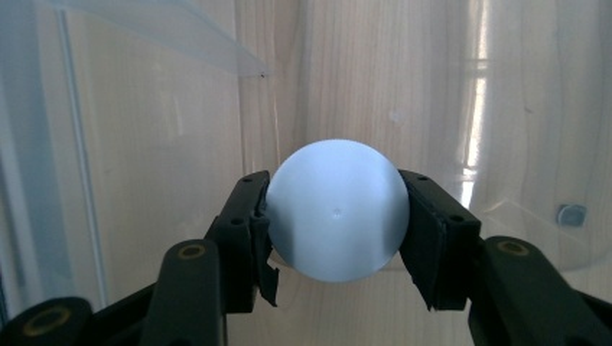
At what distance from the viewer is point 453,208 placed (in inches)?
3.03

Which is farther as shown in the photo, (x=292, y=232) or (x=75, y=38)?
(x=75, y=38)

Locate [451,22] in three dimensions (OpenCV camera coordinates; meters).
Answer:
(0.060, -0.062, 0.127)

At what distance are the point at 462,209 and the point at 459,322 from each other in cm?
10.8

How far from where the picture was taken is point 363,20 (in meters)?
0.129

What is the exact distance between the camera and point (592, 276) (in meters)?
0.145

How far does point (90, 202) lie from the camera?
157 millimetres

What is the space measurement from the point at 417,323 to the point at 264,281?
0.110 metres

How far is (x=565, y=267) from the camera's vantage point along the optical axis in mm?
145

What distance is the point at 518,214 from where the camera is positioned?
141 millimetres

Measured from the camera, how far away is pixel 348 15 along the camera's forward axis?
0.423 feet

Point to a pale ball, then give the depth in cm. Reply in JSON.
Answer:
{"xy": [337, 209], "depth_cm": 8.6}

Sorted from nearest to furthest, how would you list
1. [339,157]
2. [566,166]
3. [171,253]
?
1. [171,253]
2. [339,157]
3. [566,166]

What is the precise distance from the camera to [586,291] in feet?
0.483

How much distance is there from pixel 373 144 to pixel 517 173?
0.065 m

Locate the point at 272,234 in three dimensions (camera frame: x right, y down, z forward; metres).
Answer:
(-0.009, 0.017, 0.089)

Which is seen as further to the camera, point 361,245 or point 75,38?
point 75,38
